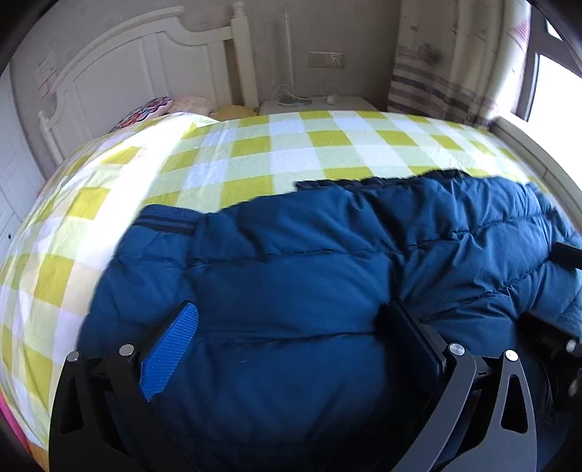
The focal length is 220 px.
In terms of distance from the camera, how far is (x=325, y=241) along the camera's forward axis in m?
0.125

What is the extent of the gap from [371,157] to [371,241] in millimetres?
192

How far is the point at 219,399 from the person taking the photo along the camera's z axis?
0.265 ft

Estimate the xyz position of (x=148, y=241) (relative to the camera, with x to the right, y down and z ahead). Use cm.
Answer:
(-10.1, 0.0, 13.6)

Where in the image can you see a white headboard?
[145,73]

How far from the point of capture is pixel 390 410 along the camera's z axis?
74mm

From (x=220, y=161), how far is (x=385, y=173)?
215 mm

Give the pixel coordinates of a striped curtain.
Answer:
[444, 73]

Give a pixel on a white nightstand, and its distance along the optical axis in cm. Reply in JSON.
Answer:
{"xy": [316, 103], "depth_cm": 86.9}

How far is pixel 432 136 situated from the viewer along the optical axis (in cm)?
32.4

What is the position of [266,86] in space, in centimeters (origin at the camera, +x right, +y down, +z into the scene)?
(-12.3, -74.8, 89.6)

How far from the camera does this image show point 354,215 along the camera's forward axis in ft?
0.429

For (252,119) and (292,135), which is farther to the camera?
(252,119)

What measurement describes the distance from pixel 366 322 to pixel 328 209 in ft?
0.226

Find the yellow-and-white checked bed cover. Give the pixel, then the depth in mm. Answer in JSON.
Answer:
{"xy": [283, 156], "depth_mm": 278}

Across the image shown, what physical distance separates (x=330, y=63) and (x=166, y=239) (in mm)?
1136

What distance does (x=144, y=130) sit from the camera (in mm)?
304

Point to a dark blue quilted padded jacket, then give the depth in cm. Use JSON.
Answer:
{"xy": [309, 261], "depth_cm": 11.9}

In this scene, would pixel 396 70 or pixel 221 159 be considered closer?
pixel 221 159

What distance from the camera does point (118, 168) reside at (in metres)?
0.246

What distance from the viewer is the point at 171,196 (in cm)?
24.2

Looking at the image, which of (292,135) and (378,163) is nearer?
(378,163)
